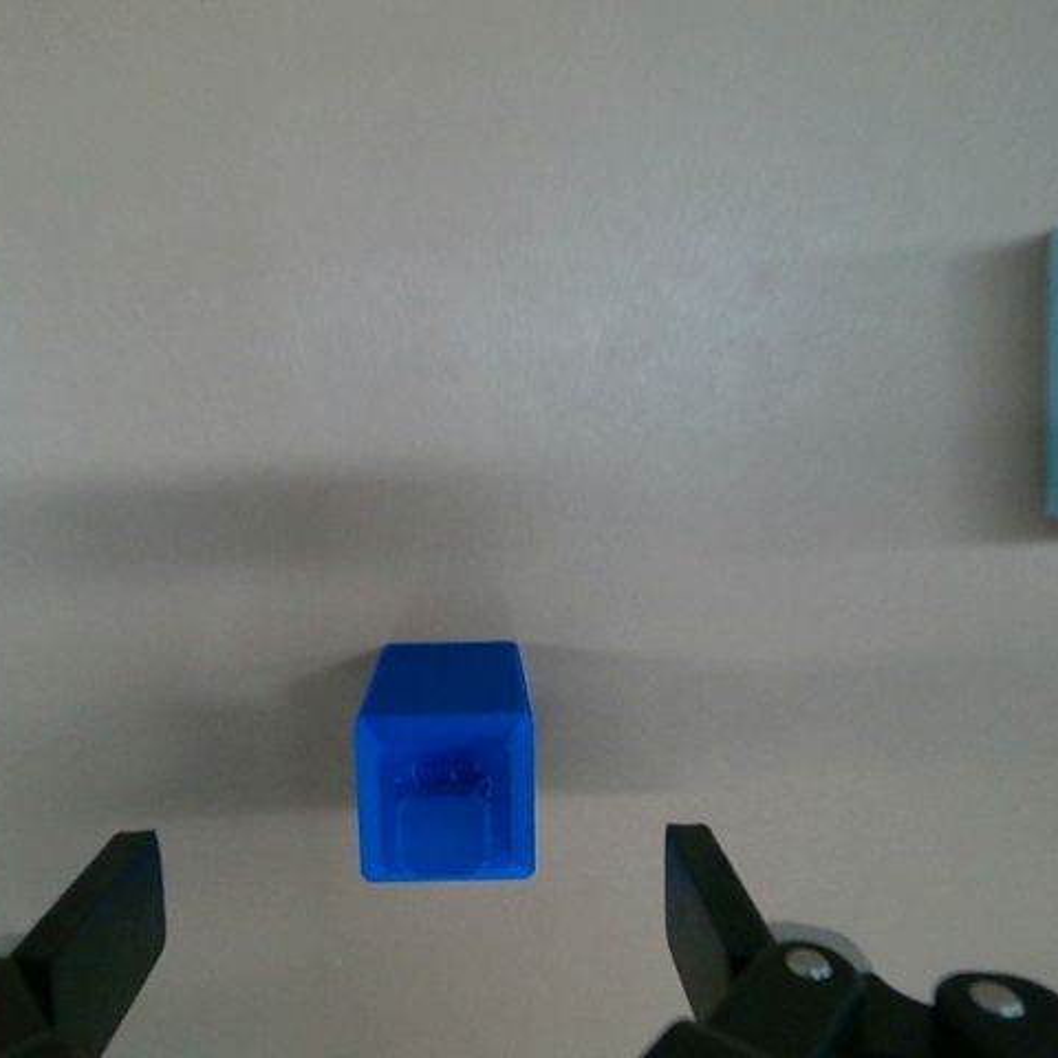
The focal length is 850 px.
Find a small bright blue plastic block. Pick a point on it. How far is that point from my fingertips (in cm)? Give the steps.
Where the fingertips would meet: pixel (421, 822), depth: about 15.5 cm
Small bright blue plastic block: pixel (448, 717), depth: about 21.8 cm
Ahead = object depth - fingertip depth = 21.8 - 15.5 = 6.3 cm
Right of the fingertips: about 0.3 cm
Down from the fingertips: about -0.5 cm
Straight-line distance = sqrt(ahead^2 + right^2 + down^2) = sqrt(6.3^2 + 0.3^2 + (-0.5)^2) = 6.3 cm
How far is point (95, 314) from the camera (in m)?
0.27
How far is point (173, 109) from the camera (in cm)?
25.7
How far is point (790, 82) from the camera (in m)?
0.26
